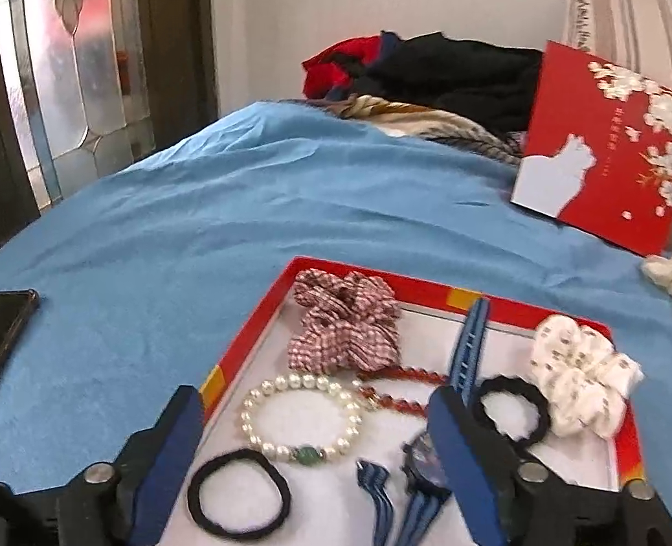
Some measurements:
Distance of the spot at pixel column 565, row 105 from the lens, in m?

0.413

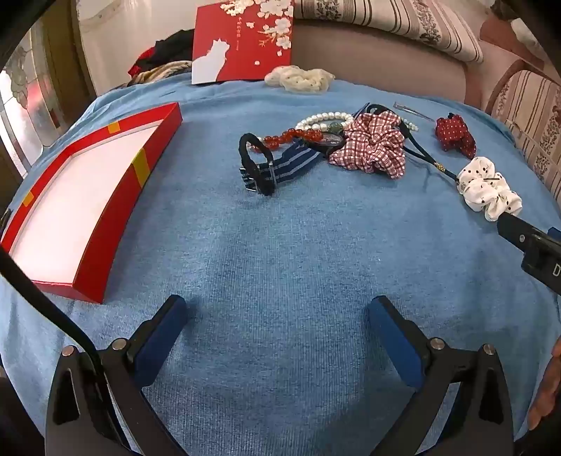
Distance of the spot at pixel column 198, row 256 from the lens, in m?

0.135

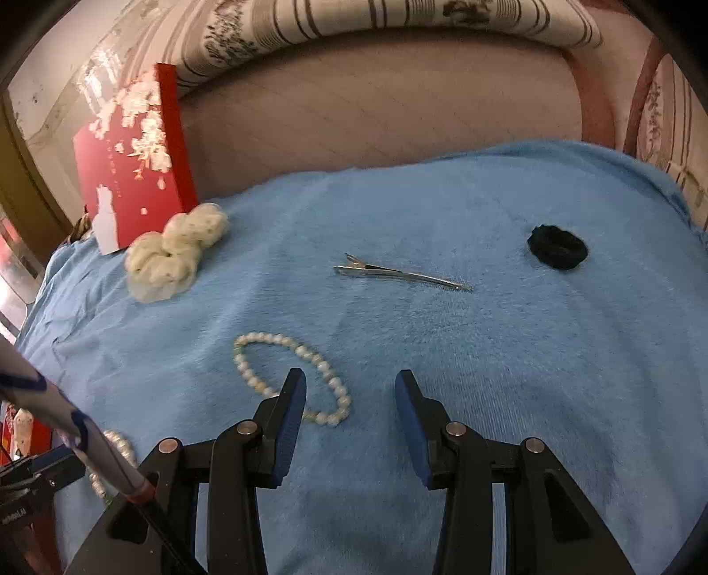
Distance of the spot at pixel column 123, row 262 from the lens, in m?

0.282

